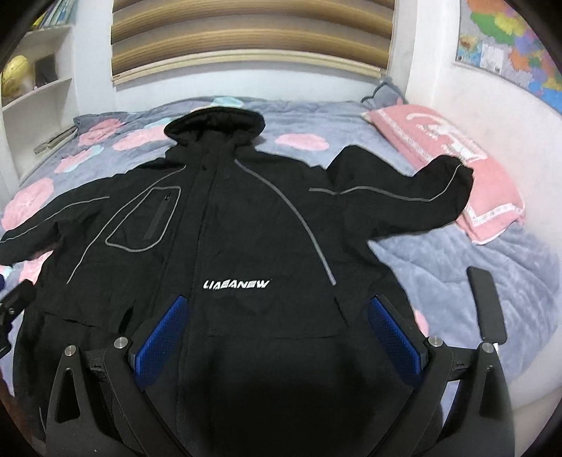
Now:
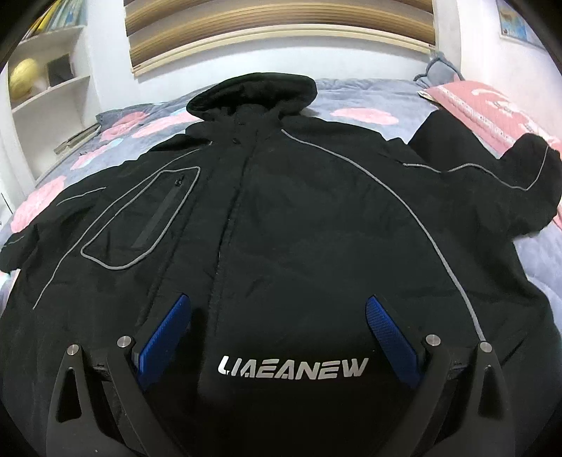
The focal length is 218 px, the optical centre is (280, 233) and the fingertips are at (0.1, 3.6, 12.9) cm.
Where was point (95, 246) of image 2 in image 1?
[116, 237]
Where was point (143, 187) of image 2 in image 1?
[141, 199]
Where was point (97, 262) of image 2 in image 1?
[121, 248]
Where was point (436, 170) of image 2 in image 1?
[332, 193]
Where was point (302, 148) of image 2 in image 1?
[247, 176]
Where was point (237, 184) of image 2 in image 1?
[206, 201]
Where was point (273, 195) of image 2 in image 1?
[227, 209]
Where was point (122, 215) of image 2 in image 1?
[130, 217]
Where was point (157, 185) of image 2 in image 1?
[151, 198]
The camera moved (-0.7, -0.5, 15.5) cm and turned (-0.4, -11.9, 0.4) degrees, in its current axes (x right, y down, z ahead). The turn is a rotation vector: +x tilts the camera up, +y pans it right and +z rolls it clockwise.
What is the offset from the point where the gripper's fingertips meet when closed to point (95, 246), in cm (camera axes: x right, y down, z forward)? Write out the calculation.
In image 1: (116, 237)
Lens distortion: large, but it mostly cancels out here
Without the rotation = (116, 237) rotated by (0.4, 11.9, -0.4) degrees = (178, 236)
Shift in x = 178 - 95 = 83 px
Pixels from centre = 178 - 280 = -102 px
Depth = (focal length · move right - pixels from centre · move ahead) / shift = (218 · (-0.7) - (-102) · 15.5) / 83 = (-152.6 - (-1581)) / 83 = 1428.4 / 83 = 17.2 cm
Right of the camera ≈ -20.1 cm
Down from the camera ≈ 1.4 cm
From the fingertips = (right, down, depth) - fingertips = (-20.1, 1.4, 17.2) - (0.1, 3.6, 12.9) = (-20.2, -2.2, 4.3) cm
Is that point where the fingertips would close? no
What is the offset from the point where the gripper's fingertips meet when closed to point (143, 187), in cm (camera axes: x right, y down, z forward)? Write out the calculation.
In image 1: (141, 199)
Lens distortion: too large to triangulate
Estimated depth ≈ 24.6 cm
Right of the camera ≈ -18.4 cm
Down from the camera ≈ -6.2 cm
From the fingertips = (right, down, depth) - fingertips = (-18.4, -6.2, 24.6) - (0.1, 3.6, 12.9) = (-18.5, -9.8, 11.7) cm
Is that point where the fingertips would close? no
